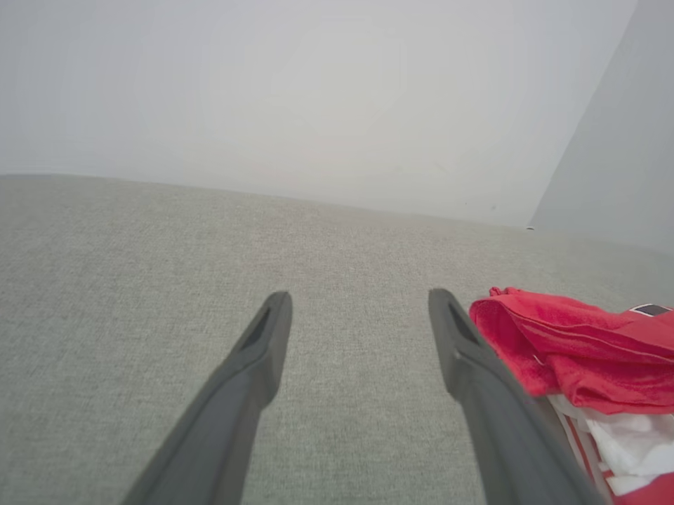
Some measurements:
Of the garment at pixel (x=619, y=365) and pixel (x=279, y=49), which lies nearer to the camera?
A. the garment at pixel (x=619, y=365) B. pixel (x=279, y=49)
A. the garment at pixel (x=619, y=365)
Of pixel (x=595, y=180) and pixel (x=375, y=443), which lies nearer to the camera?
A. pixel (x=595, y=180) B. pixel (x=375, y=443)
B. pixel (x=375, y=443)
Of pixel (x=427, y=248) and pixel (x=150, y=109), which lies nearer to the camera?
A. pixel (x=150, y=109) B. pixel (x=427, y=248)
B. pixel (x=427, y=248)
Of pixel (x=74, y=256) and pixel (x=283, y=127), which lies nearer to the camera?
A. pixel (x=283, y=127) B. pixel (x=74, y=256)
B. pixel (x=74, y=256)
